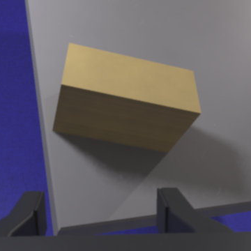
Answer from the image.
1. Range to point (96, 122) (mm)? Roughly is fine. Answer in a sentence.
Point (96, 122) sits about 245 mm away.
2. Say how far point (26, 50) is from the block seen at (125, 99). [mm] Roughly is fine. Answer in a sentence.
It comes to 1295 mm.
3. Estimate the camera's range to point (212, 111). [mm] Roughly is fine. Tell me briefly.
333 mm or so.
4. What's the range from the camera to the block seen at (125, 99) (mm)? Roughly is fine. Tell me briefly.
Close to 222 mm.
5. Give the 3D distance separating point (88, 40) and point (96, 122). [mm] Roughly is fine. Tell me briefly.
139 mm or so.
